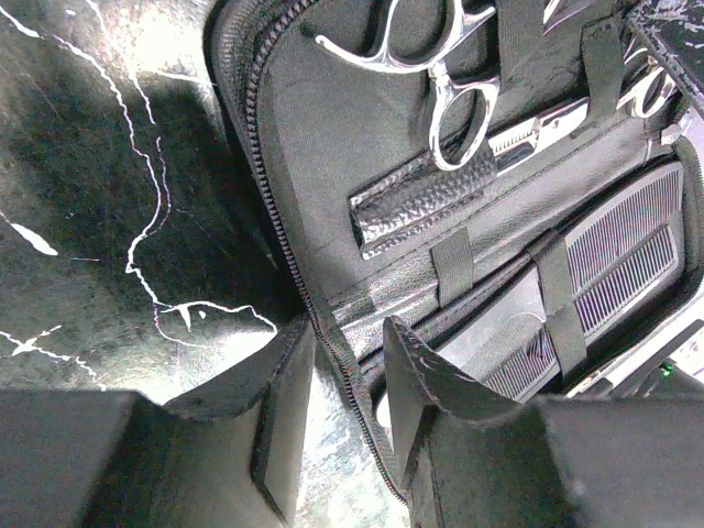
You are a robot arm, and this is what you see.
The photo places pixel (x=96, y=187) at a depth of 96 millimetres.
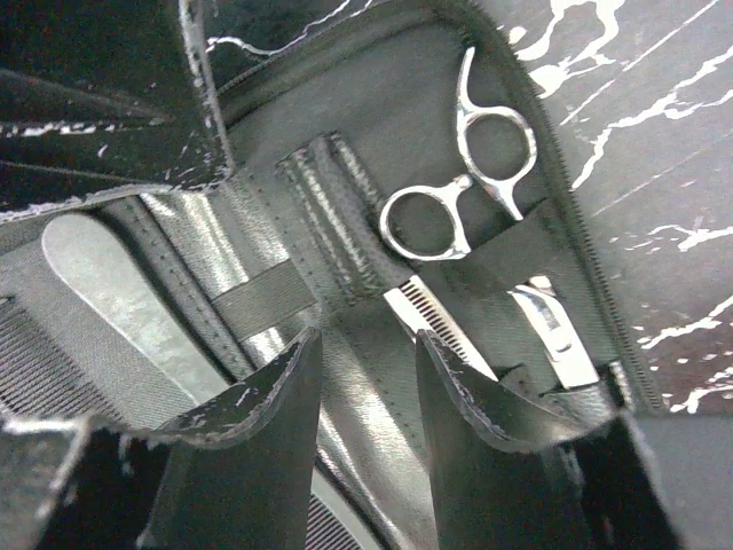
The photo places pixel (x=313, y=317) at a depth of 158 millimetres.
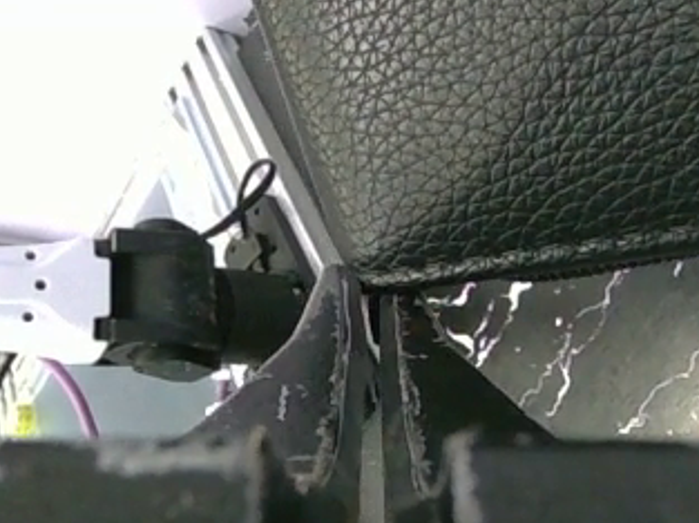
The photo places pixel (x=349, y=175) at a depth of 124 millimetres.
